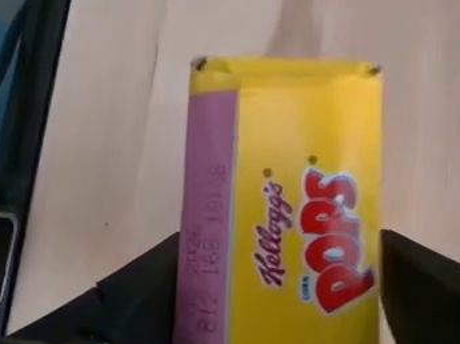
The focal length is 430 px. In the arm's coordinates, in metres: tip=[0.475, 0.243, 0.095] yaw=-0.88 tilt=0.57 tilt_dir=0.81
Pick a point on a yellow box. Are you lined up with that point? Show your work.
Yellow box: at (274, 342)
Going straight down, the gripper lands at: (290, 246)
Offset right in the image: about -0.004 m
Offset up in the image: about -0.017 m
Image right, in the arm's axes = (cos(yaw), sin(yaw)) = (cos(-0.88), sin(-0.88)) = (0.637, -0.771)
Image up, in the arm's axes = (-sin(yaw), cos(yaw)) = (0.771, 0.637)
Move = offset right * image right + offset up * image up = -0.004 * (0.637, -0.771) + (-0.017) * (0.771, 0.637) = (-0.016, -0.008) m
Target = tip + move = (0.475, 0.243) + (-0.016, -0.008) = (0.459, 0.235) m
Length of the move = sqrt((-0.016)^2 + (-0.008)^2) = 0.018 m
Lined up (within 0.02 m)? 0.018 < 0.02, so yes
